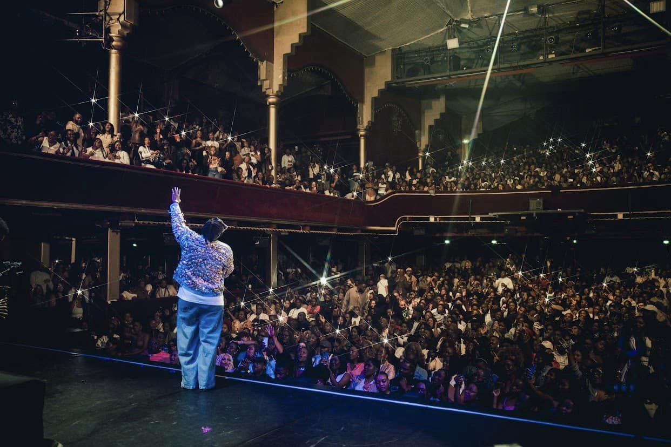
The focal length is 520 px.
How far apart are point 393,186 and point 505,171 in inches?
172

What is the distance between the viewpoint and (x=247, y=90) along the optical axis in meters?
16.6

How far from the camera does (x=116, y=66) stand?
366 inches

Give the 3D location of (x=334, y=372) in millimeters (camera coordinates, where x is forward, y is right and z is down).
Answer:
(6156, -16, 1773)

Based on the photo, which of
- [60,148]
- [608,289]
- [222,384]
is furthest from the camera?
[608,289]

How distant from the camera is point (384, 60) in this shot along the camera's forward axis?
688 inches

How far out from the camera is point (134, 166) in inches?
328

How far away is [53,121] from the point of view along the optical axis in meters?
11.6

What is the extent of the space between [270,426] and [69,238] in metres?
11.4

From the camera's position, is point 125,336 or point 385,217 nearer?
point 125,336

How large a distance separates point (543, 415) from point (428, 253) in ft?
52.8

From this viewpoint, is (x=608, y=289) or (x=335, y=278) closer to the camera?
(x=608, y=289)

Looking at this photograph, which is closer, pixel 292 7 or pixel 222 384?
pixel 222 384

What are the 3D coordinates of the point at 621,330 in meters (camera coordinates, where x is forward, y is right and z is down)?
(7.18, 3.97, 1.49)

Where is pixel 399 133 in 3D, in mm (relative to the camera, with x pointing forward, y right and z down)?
(20328, 2518, -3539)

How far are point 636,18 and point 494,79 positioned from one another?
16.5ft

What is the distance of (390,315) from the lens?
30.0 feet

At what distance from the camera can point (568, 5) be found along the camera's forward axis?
1577 cm

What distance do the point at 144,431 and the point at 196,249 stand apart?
1.30m

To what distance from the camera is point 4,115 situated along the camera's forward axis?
7484mm

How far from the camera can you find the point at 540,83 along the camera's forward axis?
64.6ft

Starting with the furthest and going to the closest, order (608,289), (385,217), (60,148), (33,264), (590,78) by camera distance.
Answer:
(590,78) → (385,217) → (608,289) → (33,264) → (60,148)

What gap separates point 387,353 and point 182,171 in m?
5.19
